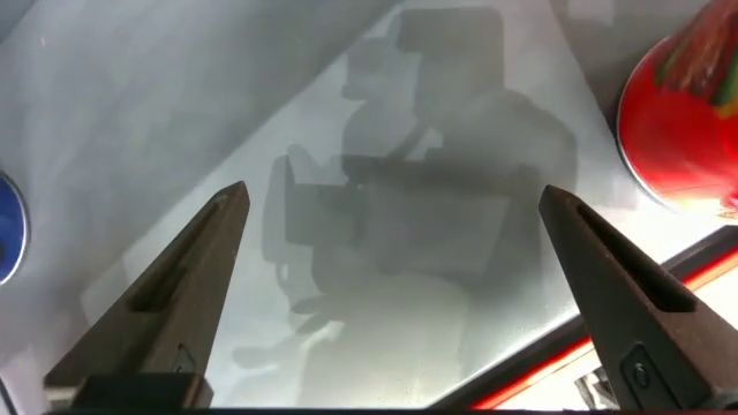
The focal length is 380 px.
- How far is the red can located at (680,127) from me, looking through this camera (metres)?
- That's 0.098 metres.
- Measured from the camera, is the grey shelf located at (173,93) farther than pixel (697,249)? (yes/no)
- yes
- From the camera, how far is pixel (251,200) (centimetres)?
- Around 17.6 centimetres.
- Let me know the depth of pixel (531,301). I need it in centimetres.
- Somewhere near 14.1 centimetres.
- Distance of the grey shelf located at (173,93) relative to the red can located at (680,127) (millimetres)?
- I'd say 207 millimetres.
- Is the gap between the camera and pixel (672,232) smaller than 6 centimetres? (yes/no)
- no
